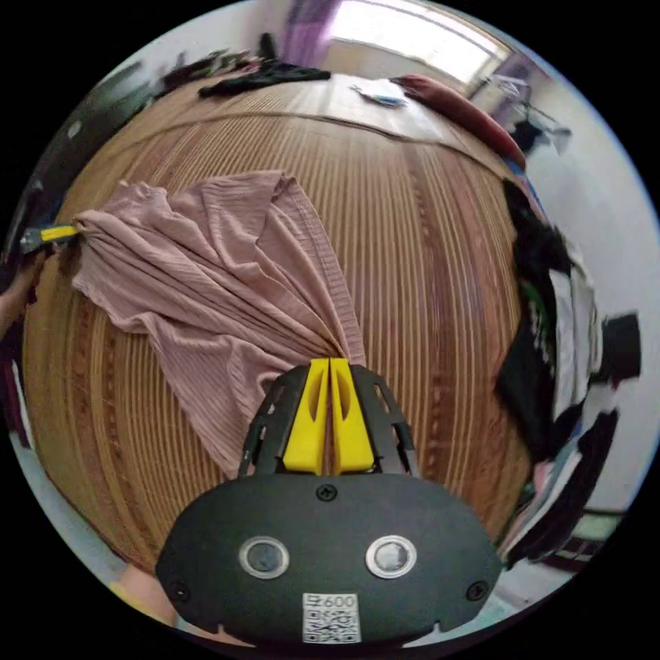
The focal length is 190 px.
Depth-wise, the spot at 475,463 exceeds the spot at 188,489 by 2.5 cm.
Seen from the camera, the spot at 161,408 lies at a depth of 12.6 cm.
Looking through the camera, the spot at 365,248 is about 16.2 cm away.
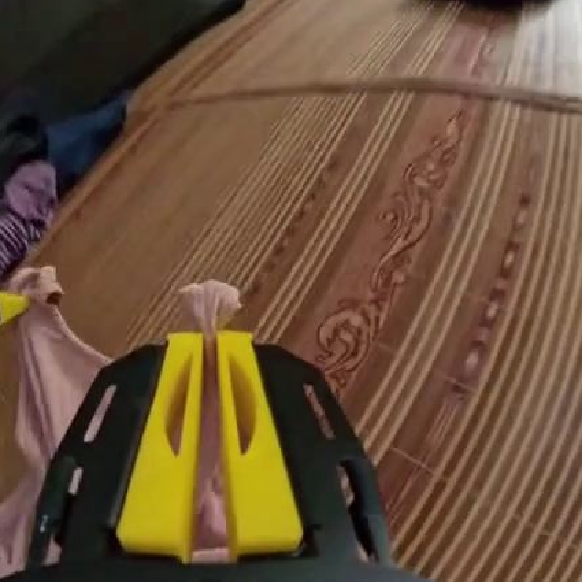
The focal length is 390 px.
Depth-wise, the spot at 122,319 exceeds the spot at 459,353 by 12.6 cm.
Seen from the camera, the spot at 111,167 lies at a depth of 52.9 cm.
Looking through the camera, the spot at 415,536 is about 16.4 cm away.
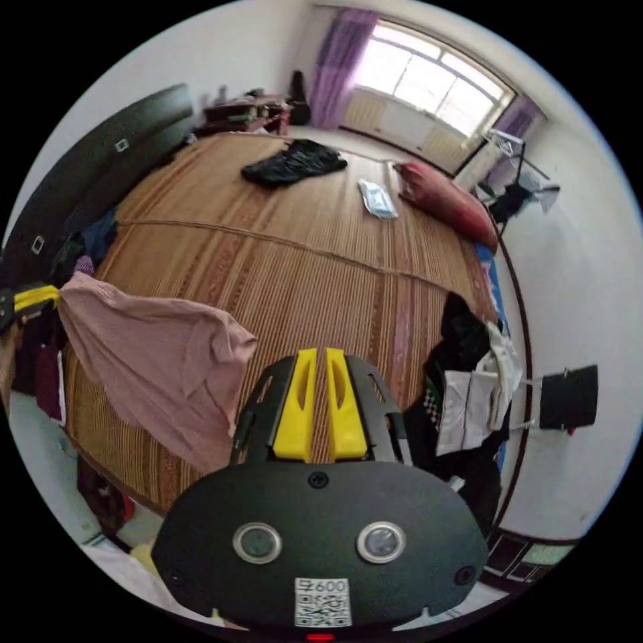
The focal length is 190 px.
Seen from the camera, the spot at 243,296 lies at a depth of 43.9 cm.
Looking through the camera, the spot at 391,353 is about 44.4 cm away.
